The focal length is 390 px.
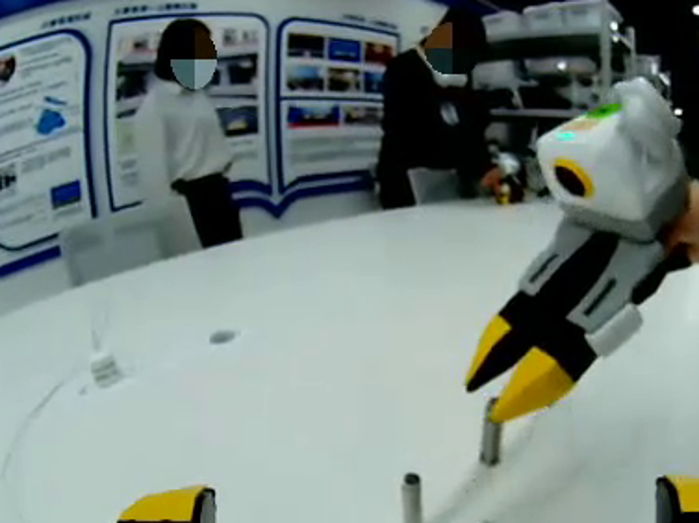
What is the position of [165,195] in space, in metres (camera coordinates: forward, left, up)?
(1.282, 0.659, 0.243)

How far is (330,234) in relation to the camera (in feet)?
3.512

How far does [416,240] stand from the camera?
93.8 centimetres

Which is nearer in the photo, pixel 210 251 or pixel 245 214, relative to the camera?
pixel 210 251

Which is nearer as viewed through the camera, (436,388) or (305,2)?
(436,388)

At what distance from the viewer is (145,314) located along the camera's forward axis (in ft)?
2.018

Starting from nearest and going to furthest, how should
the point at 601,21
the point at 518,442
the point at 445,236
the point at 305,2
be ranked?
the point at 518,442 → the point at 445,236 → the point at 601,21 → the point at 305,2

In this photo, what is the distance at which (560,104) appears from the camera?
205.8 centimetres

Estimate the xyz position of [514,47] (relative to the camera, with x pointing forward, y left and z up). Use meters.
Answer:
(2.413, -1.115, 1.627)

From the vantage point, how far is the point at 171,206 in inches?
43.47

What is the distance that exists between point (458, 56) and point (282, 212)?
1.458m

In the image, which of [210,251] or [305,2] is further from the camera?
[305,2]

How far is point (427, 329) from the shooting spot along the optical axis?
1.595 feet

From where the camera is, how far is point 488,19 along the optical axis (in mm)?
2350

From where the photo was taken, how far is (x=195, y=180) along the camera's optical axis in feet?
4.383

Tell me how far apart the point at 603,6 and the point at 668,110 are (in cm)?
250.4

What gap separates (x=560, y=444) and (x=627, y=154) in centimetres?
23.3

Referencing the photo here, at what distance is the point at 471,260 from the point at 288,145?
1.847 m

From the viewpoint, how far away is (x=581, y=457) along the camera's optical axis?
0.240 meters

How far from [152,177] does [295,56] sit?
1.387 meters

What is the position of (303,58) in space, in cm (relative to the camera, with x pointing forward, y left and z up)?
(223.0, 34.0, 126.7)

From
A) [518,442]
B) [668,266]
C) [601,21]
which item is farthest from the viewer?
[601,21]

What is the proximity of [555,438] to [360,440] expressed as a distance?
0.164 m
